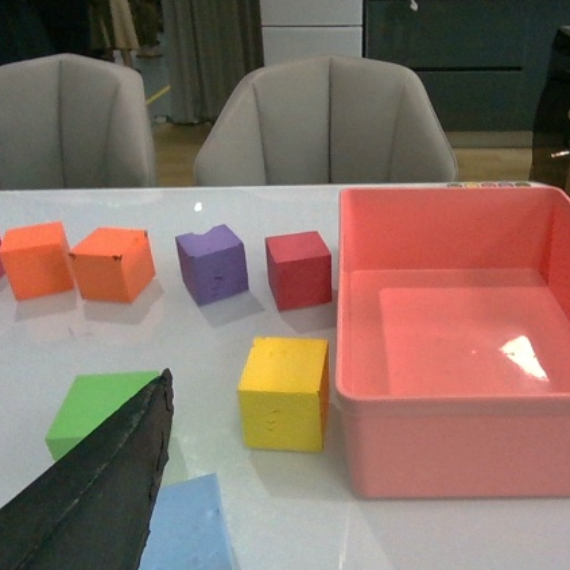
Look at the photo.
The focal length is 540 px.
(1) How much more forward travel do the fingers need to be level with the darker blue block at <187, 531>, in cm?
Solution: About 10.1 centimetres.
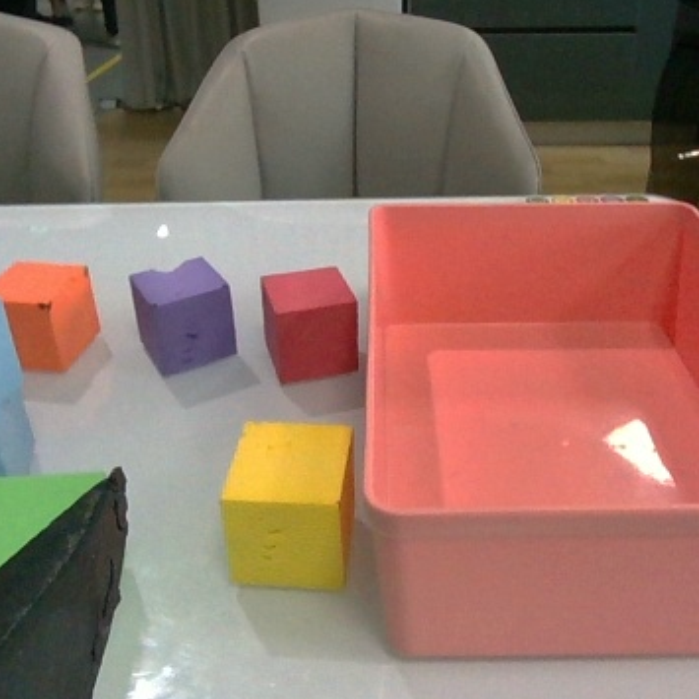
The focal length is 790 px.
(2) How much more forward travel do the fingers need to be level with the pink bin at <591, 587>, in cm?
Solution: About 16.0 centimetres.
